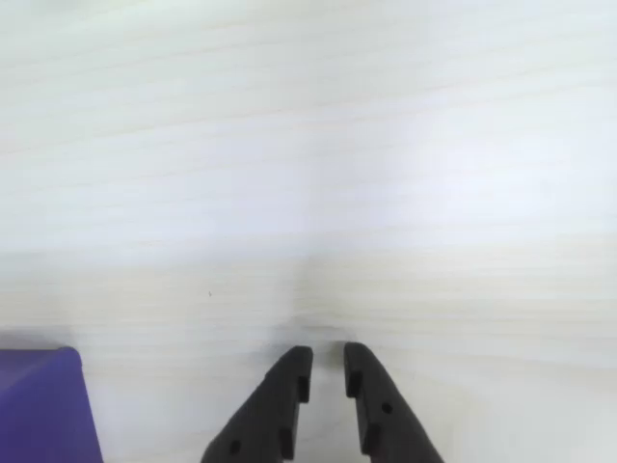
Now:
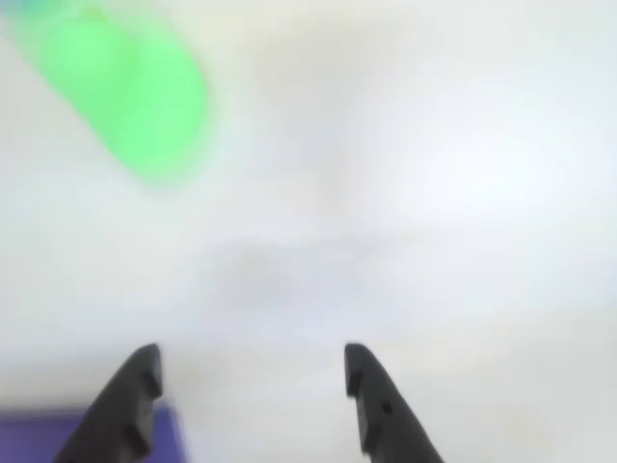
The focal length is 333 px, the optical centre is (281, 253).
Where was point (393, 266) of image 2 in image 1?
[425, 102]
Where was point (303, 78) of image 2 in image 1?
out of view
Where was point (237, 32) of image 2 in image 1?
out of view
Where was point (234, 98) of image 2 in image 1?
out of view
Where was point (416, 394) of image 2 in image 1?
[439, 288]
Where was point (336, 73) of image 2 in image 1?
out of view
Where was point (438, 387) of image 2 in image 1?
[471, 278]
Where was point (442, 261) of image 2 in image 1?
[498, 94]
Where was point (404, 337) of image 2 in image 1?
[430, 206]
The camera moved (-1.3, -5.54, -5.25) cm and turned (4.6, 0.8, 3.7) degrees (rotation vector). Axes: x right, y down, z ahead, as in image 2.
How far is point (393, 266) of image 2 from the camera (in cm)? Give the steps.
Match in image 1: (425, 102)
Lens distortion: small
With the camera's turn undone = (425, 102) rotated by (-4.6, -0.8, -3.7) degrees = (406, 126)
Parallax in y = 126 − 266 = -140 px
Pixels from centre = 126 − 253 = -127 px
Depth = (focal length × move down − pixels from centre × move ahead) ÷ parallax = (333 × (-5.54) − (-127) × (-5.25)) ÷ (-140) = (-1844.82 − 666.75) ÷ (-140) = -2511.57 ÷ (-140) = 17.9 cm
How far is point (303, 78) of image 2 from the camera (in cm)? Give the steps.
Match in image 1: out of view, so can't triangulate
Estimated depth ≈ 19.3 cm
